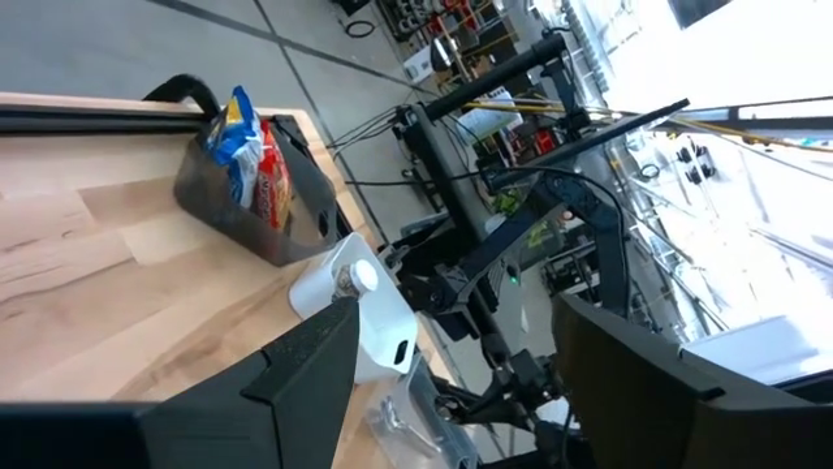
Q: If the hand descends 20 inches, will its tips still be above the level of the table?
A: No.
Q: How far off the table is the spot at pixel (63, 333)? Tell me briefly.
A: It's 0.0 inches up.
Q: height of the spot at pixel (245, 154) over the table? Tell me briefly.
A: Its height is 3.9 inches.
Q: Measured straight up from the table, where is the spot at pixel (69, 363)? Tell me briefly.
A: It's 0.0 inches up.
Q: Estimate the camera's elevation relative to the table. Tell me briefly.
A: The camera is at 14.4 inches.
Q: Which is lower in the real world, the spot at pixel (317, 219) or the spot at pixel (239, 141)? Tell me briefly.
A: The spot at pixel (317, 219) is lower.
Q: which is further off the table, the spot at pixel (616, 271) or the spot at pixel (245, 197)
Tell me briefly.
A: The spot at pixel (616, 271) is higher.
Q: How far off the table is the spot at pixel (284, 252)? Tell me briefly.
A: It's 1.0 inches up.
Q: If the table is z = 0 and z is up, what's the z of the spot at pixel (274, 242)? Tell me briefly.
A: Its height is 1.3 inches.
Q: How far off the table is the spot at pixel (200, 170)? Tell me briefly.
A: Its height is 1.3 inches.
